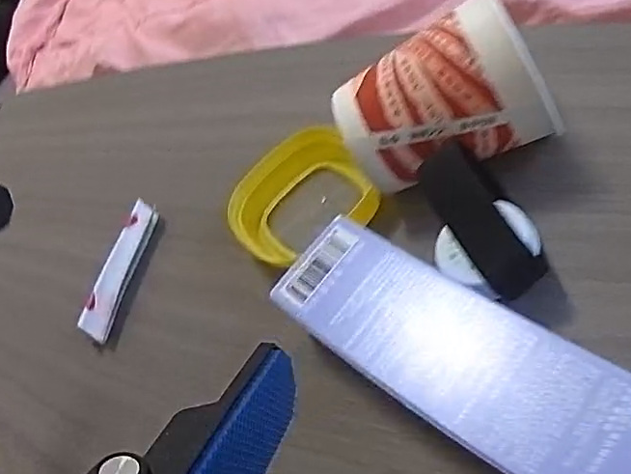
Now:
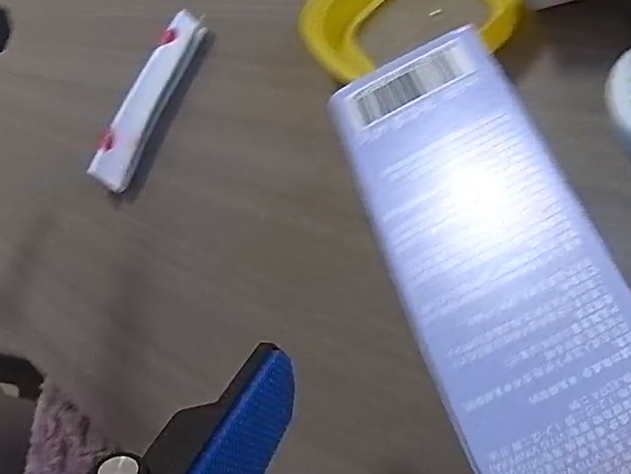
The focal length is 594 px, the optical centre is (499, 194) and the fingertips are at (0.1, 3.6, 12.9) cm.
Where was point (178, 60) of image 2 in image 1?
[140, 239]
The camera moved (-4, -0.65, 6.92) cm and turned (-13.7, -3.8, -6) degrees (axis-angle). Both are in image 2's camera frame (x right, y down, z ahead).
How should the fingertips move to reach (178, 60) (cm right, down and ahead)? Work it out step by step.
Same point in image 1: (140, 239)
Lens distortion: too large to triangulate
Estimated depth ≈ 22.4 cm
Right of the camera ≈ -13.8 cm
Down from the camera ≈ -5.8 cm
Offset = (right, down, depth) - fingertips = (-13.8, -5.8, 22.4) - (0.1, 3.6, 12.9) = (-13.9, -9.4, 9.5) cm
Is that point where the fingertips would close? no
